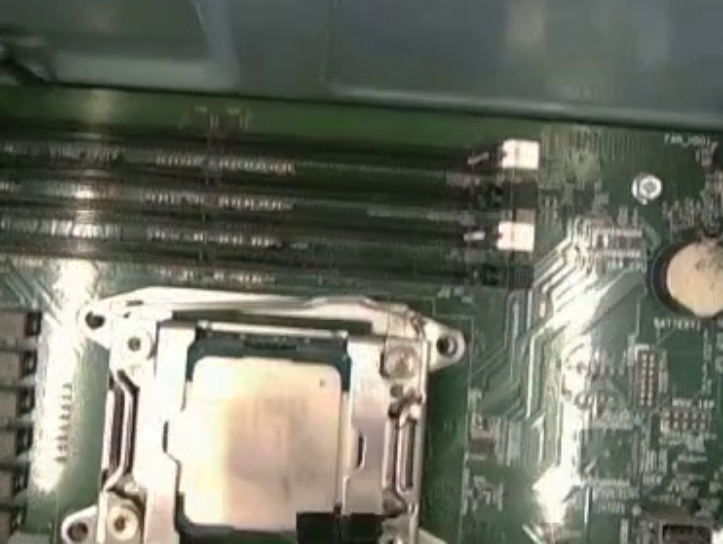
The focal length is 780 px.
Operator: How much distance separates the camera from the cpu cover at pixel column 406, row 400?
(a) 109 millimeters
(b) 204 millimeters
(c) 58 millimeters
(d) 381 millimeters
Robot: (b) 204 millimeters
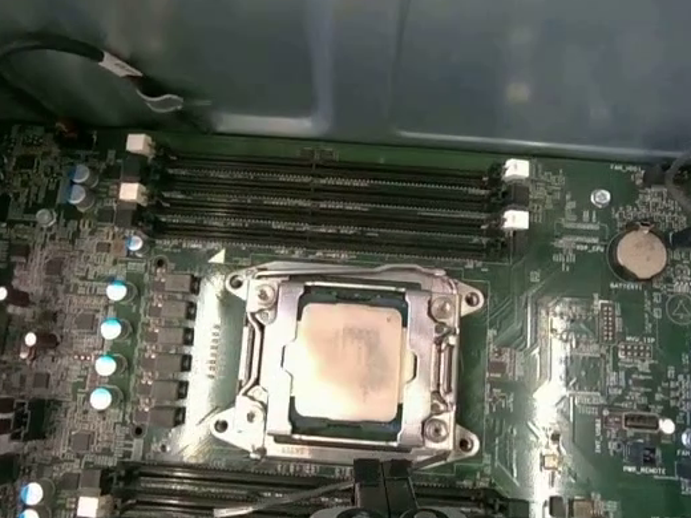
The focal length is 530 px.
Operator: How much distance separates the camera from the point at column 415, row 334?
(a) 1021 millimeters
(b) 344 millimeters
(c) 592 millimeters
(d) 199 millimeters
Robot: (d) 199 millimeters
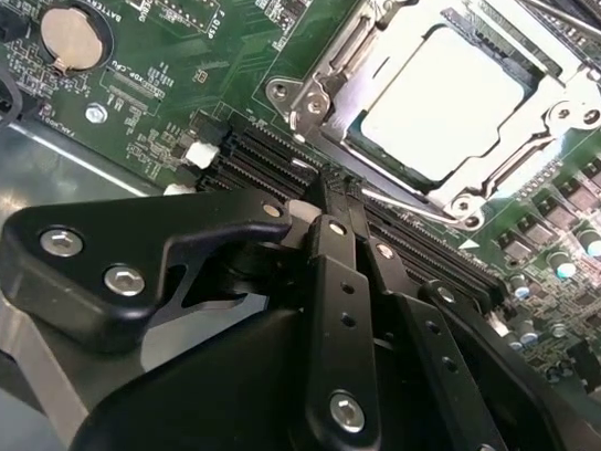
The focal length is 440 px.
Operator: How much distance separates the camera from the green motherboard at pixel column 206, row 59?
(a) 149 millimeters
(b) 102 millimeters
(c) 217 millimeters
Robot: (a) 149 millimeters
